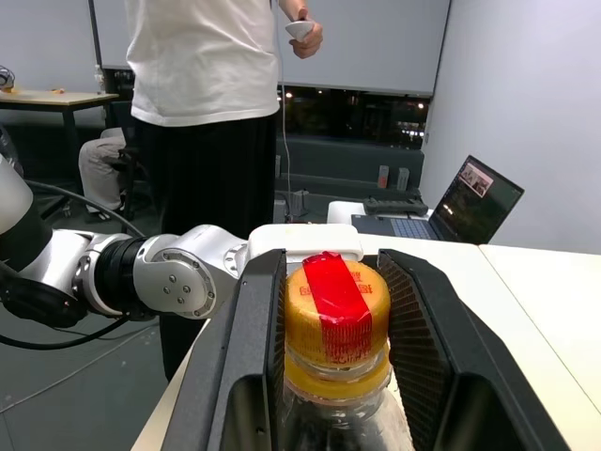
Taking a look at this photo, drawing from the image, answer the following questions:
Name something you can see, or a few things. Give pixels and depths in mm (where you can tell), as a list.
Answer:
- yellow cap (336,300): 83 mm
- laptop screen (478,201)

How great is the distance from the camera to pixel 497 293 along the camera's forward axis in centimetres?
48.8

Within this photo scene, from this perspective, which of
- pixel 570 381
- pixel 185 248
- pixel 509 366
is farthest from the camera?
pixel 570 381

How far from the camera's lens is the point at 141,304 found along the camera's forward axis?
27.9 centimetres

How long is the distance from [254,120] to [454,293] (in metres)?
0.863

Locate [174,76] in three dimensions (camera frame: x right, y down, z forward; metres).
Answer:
(-0.261, -0.318, 0.775)

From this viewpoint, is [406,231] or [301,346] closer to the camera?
[301,346]

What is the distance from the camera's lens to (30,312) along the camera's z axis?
258 millimetres

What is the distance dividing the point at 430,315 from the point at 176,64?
83.4 cm

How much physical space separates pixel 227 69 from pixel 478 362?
856mm

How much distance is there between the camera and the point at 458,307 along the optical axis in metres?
0.070

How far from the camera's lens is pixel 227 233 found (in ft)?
0.934

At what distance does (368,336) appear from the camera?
8.0 centimetres

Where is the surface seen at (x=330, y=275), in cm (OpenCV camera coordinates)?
(0.8, 1.2, 9.2)

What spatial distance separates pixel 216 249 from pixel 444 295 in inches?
8.27

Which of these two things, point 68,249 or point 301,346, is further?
point 68,249

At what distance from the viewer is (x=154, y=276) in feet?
0.846

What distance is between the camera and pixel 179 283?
256 mm
